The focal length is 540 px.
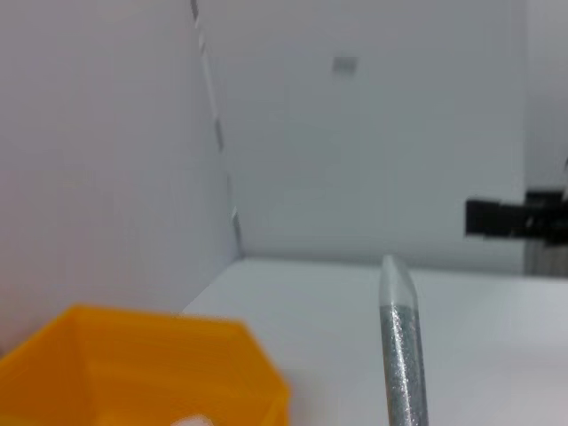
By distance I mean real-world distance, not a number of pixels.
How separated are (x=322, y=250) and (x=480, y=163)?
9.83 inches

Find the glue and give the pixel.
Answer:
(401, 356)

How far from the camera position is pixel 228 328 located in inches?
17.13

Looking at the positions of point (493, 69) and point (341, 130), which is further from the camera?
point (341, 130)

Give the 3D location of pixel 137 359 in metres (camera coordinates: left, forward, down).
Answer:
(0.126, 0.488, 0.130)

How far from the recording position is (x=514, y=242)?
2.218 ft

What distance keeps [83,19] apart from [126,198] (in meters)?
0.194

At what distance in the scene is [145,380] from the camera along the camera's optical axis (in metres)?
0.492

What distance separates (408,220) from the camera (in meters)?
0.718

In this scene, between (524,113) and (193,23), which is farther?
(193,23)

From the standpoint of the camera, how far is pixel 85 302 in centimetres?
57.2

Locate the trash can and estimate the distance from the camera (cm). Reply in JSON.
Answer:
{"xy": [134, 364], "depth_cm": 49.1}

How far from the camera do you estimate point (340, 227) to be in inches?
29.99

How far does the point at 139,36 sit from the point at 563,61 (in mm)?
1985

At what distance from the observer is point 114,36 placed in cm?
59.5

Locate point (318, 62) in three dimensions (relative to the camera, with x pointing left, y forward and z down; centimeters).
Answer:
(-5.0, 68.4, -19.3)

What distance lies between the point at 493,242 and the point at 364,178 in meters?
0.180

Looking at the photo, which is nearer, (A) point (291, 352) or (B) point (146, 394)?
(B) point (146, 394)

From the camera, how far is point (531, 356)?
524 millimetres
